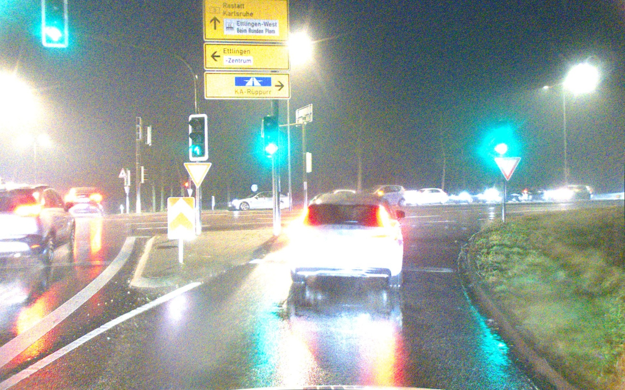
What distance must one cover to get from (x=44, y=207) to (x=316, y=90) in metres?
8.58

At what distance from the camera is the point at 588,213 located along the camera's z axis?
2130 centimetres

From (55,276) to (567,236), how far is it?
14.4m

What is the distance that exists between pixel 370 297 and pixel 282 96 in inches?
357

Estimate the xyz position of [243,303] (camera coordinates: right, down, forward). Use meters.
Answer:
(-1.02, 1.45, 7.19)

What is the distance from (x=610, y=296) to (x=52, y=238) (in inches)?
367

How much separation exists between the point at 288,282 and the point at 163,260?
3152mm

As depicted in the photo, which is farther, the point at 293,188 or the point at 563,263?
the point at 293,188

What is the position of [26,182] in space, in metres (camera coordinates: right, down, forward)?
(-5.32, -0.16, 9.61)

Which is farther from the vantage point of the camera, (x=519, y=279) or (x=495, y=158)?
(x=495, y=158)

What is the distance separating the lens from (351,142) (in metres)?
51.2

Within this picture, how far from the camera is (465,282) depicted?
8886 millimetres

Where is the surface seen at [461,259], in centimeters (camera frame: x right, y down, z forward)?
(321, 143, 1173)

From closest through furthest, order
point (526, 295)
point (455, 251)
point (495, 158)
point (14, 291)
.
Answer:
point (526, 295), point (14, 291), point (455, 251), point (495, 158)

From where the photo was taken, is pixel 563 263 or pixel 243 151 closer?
pixel 563 263

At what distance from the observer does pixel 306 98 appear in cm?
1553

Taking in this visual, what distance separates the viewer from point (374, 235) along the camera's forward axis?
762 cm

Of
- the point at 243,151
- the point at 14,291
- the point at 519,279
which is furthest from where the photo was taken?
the point at 243,151

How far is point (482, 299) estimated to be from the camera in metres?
7.54

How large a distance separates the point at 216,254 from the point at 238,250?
972 mm

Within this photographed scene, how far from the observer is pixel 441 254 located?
12.4 metres

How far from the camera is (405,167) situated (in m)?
66.6

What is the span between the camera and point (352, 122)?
2076 inches
